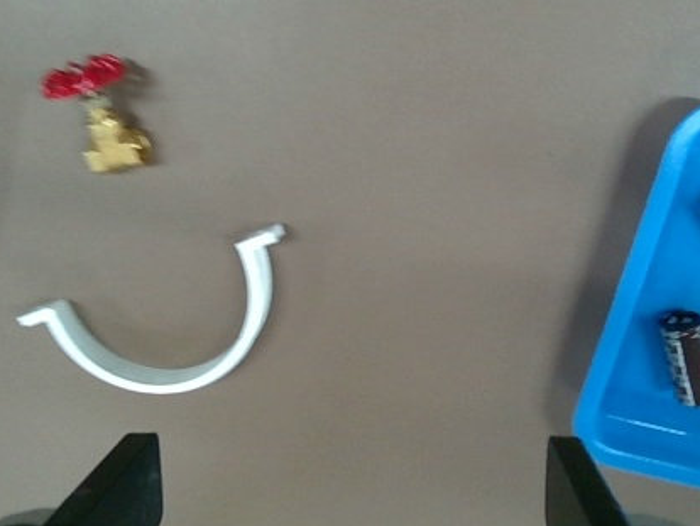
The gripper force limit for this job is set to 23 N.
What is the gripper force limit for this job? 23 N
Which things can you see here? There is a white curved piece, a small gold item with red flower-like tops, and a blue tray with a dark cylindrical item in it.
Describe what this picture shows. A robot gripper's dark fingers are at the bottom edge of a view of a plain grey-brown surface with a few small objects and part of a blue tray on it.
Give the depth of the white curved clip at (x=166, y=381) relative to the camera. Answer in cm. 49.5
Depth reading at pixel (x=457, y=416) in cm? 49.8
I'd like to know which is nearer the camera: pixel (x=142, y=511) or pixel (x=237, y=367). pixel (x=142, y=511)
Pixel (x=457, y=416) is how far from the white curved clip at (x=166, y=381) in cm? 21.7
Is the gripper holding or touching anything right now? No, the gripper is open and isn't holding anything.
